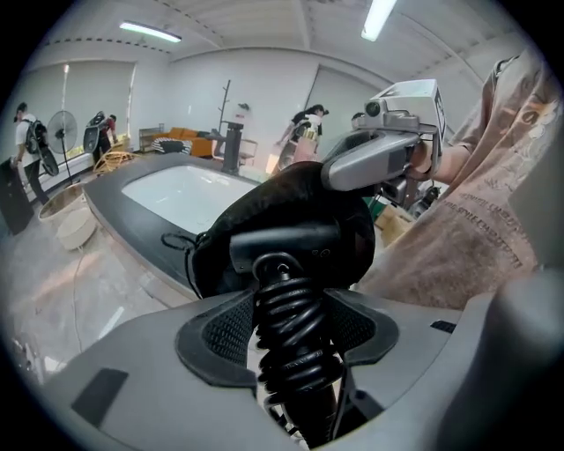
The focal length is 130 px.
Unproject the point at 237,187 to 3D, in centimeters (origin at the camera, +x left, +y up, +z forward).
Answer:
(17.7, 13.7, 45.5)

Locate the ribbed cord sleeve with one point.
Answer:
(285, 296)

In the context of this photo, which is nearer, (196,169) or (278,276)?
(278,276)

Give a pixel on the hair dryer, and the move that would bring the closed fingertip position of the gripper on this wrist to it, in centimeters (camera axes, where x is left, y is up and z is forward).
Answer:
(285,248), offset (0.9, 3.2, 0.6)

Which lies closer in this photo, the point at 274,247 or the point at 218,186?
the point at 274,247

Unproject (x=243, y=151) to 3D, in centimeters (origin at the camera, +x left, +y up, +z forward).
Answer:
(89.8, 154.9, 251.0)

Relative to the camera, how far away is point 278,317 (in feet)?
0.291

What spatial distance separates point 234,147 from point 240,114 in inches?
116.00

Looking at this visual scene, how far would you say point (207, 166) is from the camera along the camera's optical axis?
498 millimetres

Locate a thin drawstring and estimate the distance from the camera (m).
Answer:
(172, 240), 0.185 m

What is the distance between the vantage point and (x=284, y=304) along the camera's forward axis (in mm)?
92

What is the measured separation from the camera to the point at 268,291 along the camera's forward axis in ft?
0.325

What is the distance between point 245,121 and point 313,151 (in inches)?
117.91

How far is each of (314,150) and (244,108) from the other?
10.134ft

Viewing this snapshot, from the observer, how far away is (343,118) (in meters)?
2.206

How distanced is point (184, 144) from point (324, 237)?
139.28 inches

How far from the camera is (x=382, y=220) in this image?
103.00 inches

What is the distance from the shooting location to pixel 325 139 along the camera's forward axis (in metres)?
2.487

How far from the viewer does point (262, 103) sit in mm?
2180

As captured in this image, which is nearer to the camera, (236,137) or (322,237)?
(322,237)
